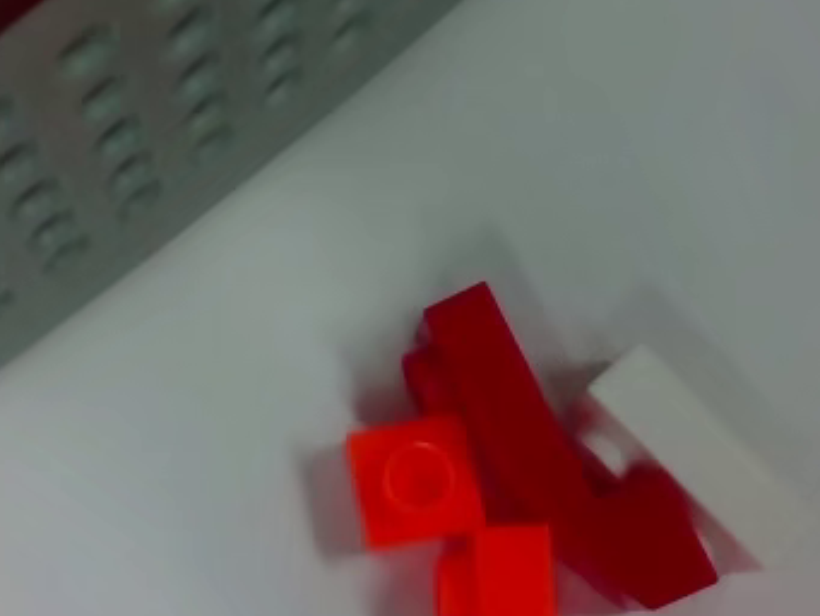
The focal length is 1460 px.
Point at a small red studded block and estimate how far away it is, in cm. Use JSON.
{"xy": [412, 468], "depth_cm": 18.6}
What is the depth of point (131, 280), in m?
0.200
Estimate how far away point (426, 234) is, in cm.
20.1
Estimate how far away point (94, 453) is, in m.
0.197
